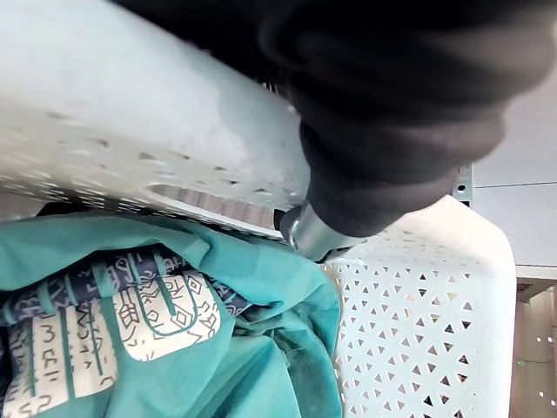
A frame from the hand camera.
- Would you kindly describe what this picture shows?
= A close-up view shows a black, ribbed robotic part with a metallic tip reaching into a white perforated basket that holds a teal garment with a dark and white printed pattern.
- In this picture, how far from the camera is the teal cloth at (200, 349) in inches? Roughly is fine. Just the number.
= 5
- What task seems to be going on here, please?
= Handling laundry in a basket
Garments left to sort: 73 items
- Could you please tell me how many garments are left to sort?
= There are 73 items left to sort.
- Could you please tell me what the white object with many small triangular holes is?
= It is a plastic basket, like a laundry basket.
